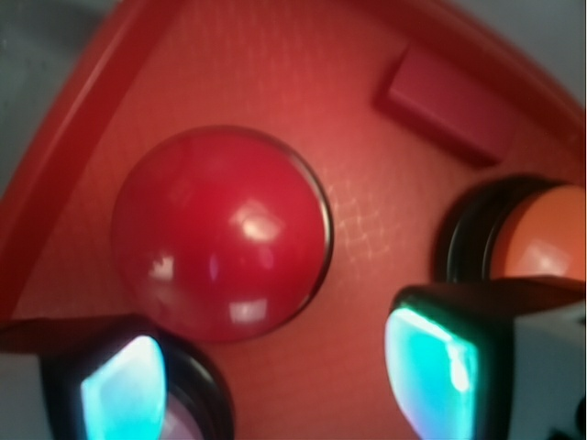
Measured in 3D, the distance from point (x=398, y=37) to point (x=490, y=65) is 0.046 meters.
Point (x=490, y=65) sits deeper in the scene than point (x=256, y=133), by 0.028 meters.
From point (x=323, y=329) to point (x=75, y=198) it is 0.122 meters.
Comparing how far point (x=75, y=198) and point (x=315, y=203) are from the camera, the nearer is point (x=315, y=203).
From where the picture was taken, point (x=398, y=37) is about 0.139 meters away.
The camera is separated from point (x=182, y=357) by 0.117 meters.
